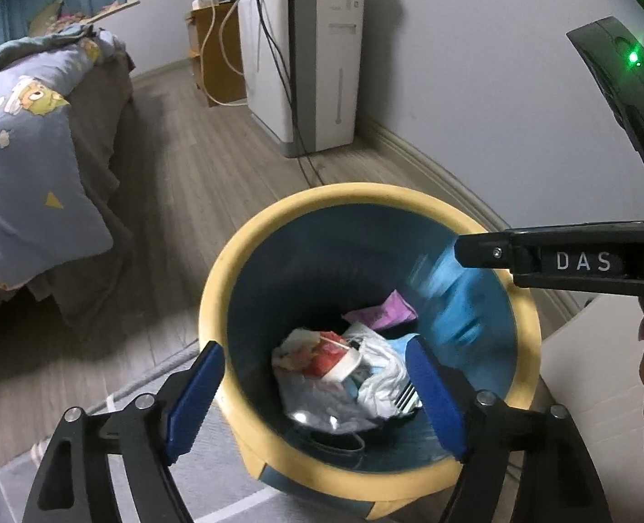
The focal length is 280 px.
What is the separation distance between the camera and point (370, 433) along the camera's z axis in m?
0.285

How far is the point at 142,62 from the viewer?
1731 mm

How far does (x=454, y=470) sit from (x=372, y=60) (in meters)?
0.879

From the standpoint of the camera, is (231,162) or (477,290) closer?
(477,290)

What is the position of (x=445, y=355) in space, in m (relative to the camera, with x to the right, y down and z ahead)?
(0.146, 0.109, 0.293)

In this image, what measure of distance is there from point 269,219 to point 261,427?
0.523ft

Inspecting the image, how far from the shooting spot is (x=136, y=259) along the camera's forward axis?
52.9cm

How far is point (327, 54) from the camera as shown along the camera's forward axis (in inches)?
22.29

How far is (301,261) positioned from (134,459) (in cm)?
23.9

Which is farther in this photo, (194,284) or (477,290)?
(194,284)

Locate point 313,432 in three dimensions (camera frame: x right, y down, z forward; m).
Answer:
(-0.009, 0.190, 0.271)

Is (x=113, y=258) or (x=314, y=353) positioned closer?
(x=314, y=353)

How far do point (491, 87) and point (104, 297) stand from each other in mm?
897

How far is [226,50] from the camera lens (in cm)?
89.1

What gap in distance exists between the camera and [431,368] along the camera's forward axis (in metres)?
0.088

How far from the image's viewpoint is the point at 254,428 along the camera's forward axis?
130 mm

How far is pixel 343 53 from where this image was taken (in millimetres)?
582

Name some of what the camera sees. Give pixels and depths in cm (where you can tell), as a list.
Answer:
- blue cartoon quilt (21, 152)
- white air purifier (317, 61): 57.0 cm
- purple packet (385, 311): 35.6 cm
- wooden cabinet (217, 52): 88.2 cm
